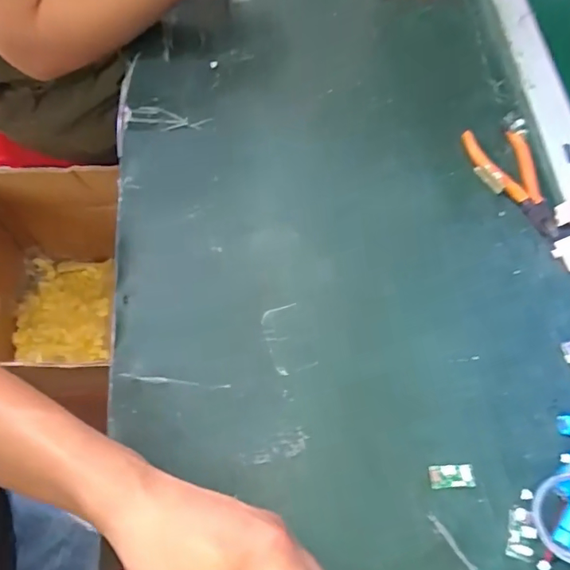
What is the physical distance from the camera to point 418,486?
13.69 inches

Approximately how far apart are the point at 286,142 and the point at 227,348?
8.16 inches

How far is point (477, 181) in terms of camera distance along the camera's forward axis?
1.490 feet

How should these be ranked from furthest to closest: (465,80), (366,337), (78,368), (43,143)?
(43,143) → (78,368) → (465,80) → (366,337)

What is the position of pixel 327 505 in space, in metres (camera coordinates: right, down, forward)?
(0.029, 0.152, 0.339)

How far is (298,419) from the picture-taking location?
0.361 meters

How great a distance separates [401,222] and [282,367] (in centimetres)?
16.2

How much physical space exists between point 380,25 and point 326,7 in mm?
58

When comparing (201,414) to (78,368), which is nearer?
(201,414)

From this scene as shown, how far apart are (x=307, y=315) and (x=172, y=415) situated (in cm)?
12.8

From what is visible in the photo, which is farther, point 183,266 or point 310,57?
point 310,57

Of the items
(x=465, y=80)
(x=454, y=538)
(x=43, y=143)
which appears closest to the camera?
(x=454, y=538)

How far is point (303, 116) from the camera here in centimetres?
48.1

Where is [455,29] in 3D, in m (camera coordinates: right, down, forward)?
(0.174, -0.260, 0.519)

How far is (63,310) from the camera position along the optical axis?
94.5 cm

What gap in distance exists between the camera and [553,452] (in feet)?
1.182

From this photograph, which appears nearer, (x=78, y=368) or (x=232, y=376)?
(x=232, y=376)

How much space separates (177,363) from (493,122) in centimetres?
36.6

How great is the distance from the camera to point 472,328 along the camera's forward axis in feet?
1.317

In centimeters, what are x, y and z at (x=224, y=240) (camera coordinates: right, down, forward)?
(-5.1, -3.7, 41.9)

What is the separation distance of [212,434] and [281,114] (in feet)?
1.002

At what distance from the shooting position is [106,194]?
0.764m

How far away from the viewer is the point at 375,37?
1.669ft
